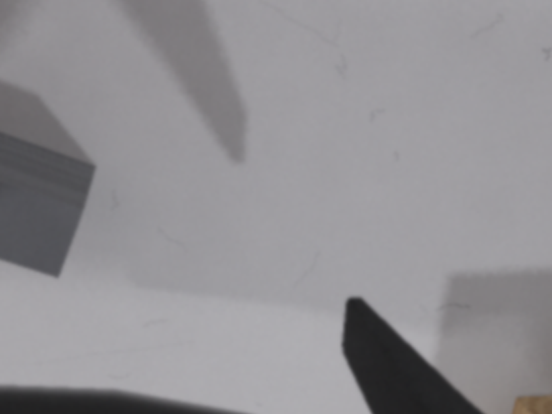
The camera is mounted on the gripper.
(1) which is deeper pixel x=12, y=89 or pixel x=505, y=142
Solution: Pixel x=505, y=142
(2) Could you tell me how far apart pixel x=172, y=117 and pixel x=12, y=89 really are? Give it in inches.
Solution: 1.4 inches
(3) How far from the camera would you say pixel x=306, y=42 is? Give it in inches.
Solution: 5.0 inches
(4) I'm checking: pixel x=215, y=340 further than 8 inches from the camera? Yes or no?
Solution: No
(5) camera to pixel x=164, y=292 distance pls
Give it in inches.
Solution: 5.7 inches
